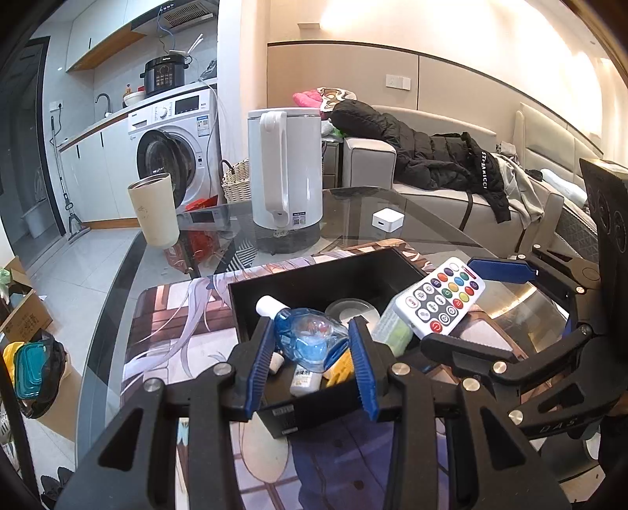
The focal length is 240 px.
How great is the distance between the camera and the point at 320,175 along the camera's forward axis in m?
0.446

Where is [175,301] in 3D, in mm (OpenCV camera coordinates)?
(-180, 54, 276)

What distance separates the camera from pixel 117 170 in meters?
1.169

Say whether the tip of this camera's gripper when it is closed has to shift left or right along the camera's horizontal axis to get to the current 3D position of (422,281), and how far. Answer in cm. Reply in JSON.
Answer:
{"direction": "right", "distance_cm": 7.5}

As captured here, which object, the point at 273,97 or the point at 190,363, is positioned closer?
the point at 190,363

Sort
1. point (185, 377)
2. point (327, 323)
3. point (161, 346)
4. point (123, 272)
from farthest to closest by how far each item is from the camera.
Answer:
point (123, 272)
point (161, 346)
point (185, 377)
point (327, 323)

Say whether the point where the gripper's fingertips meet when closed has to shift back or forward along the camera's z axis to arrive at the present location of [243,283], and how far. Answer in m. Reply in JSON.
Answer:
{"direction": "forward", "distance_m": 0.072}

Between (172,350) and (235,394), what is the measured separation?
0.200 meters

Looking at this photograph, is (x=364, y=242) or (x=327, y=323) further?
(x=364, y=242)

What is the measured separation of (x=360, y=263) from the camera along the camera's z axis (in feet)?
0.796

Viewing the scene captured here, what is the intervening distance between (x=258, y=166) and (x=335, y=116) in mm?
845

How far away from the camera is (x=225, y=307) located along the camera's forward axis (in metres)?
0.273

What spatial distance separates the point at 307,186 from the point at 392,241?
7.07 inches

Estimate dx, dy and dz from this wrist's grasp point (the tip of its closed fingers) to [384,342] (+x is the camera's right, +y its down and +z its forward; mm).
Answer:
(54, 26, 38)

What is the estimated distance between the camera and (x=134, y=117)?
2.995 ft

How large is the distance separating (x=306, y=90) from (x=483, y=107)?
4.286ft

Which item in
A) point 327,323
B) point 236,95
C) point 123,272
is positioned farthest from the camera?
point 236,95

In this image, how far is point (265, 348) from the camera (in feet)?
0.313

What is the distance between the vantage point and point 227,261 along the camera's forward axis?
0.354m

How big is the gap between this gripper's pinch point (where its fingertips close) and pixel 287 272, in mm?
90

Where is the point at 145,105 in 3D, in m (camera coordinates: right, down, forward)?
(-0.951, -0.885, 0.905)

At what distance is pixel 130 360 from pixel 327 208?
47.1 cm

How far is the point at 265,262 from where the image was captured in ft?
1.169

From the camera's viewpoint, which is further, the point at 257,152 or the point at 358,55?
the point at 358,55

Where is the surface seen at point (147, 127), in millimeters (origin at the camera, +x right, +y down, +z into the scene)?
(-910, -737, 943)

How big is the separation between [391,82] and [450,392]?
175.9 centimetres

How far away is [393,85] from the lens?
4.043 ft
